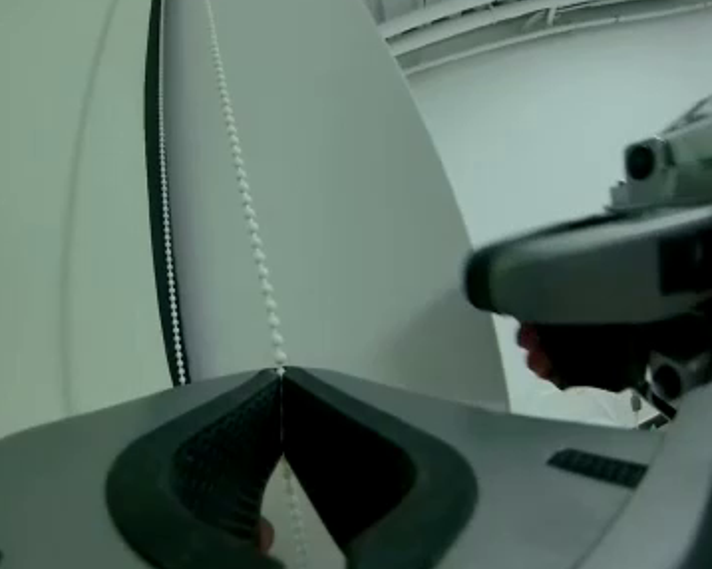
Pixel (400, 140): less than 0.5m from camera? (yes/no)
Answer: yes
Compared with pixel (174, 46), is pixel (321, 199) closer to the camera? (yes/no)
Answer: yes
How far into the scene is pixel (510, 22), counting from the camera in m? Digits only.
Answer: 1.379
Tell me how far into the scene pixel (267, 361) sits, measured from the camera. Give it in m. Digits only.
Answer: 0.223
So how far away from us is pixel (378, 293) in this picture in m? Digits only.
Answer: 0.203
